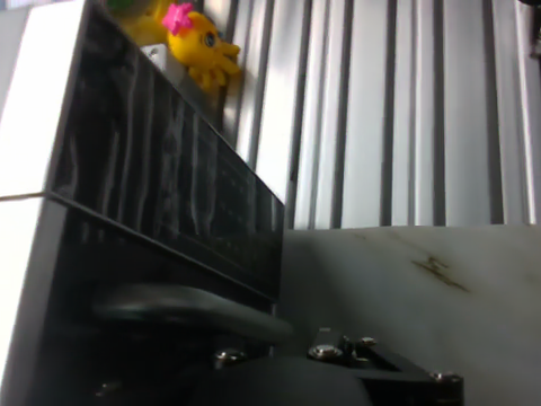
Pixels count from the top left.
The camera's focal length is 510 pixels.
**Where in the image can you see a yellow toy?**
(196, 45)

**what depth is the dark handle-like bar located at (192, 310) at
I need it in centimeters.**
Approx. 20.1cm

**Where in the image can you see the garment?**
No garment in this image

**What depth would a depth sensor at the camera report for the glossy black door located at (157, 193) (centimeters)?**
Approx. 22.2cm

